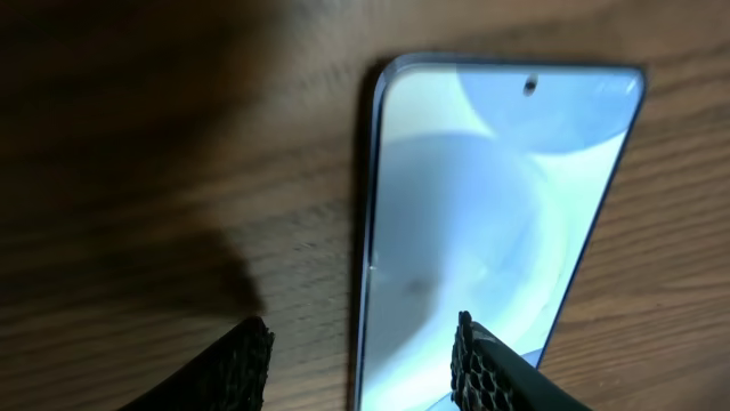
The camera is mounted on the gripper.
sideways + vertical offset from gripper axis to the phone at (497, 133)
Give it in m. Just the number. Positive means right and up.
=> [0.032, 0.049]
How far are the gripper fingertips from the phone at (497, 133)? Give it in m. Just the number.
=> 0.061
